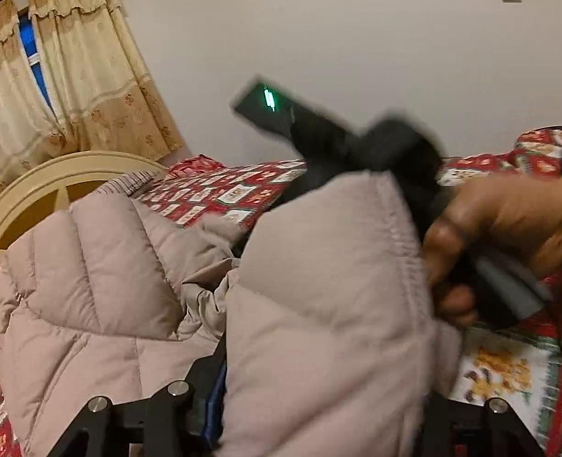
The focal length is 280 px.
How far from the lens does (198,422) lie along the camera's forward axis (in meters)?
0.059

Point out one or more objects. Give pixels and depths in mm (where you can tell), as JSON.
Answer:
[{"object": "padded jacket", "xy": [100, 275]}, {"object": "small green light", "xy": [268, 99], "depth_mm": 134}, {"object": "white wall", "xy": [339, 35], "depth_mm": 1121}]

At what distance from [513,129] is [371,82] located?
70.1 cm

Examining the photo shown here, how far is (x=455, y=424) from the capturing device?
2.10 inches

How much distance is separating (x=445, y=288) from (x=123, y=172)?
1839mm

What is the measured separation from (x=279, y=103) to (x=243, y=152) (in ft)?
7.124

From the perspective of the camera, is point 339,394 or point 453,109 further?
point 453,109

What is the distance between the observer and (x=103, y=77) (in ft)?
4.500

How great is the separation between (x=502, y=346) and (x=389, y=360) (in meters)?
0.113

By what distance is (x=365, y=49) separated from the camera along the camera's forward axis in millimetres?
1093

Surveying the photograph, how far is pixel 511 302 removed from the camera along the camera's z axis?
9.5 cm

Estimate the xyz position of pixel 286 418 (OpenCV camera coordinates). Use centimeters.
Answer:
(0.1, 4.6, 5.8)

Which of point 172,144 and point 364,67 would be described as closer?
point 364,67

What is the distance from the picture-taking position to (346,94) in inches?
52.49

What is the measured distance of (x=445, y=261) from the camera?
9.6cm

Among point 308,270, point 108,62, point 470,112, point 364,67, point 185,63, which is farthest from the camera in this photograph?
point 185,63

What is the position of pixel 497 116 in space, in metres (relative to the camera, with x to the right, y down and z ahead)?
(0.897, -0.508, 0.872)

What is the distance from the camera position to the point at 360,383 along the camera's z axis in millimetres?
62
